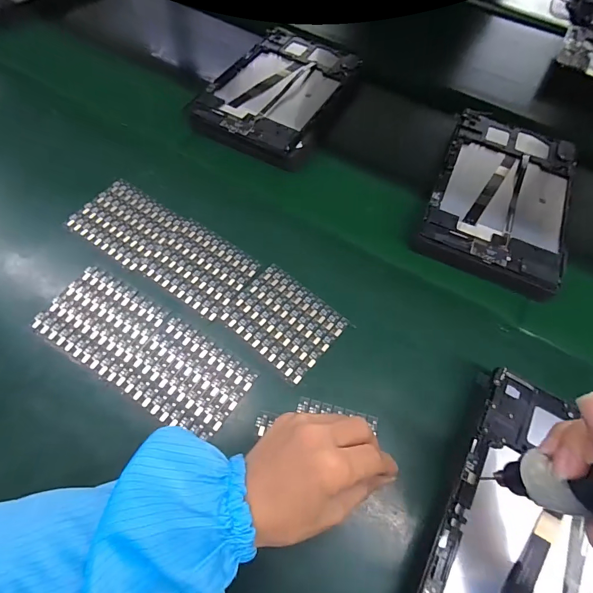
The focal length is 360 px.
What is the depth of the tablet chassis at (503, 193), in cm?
42.9
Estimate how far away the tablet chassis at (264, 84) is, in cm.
49.1
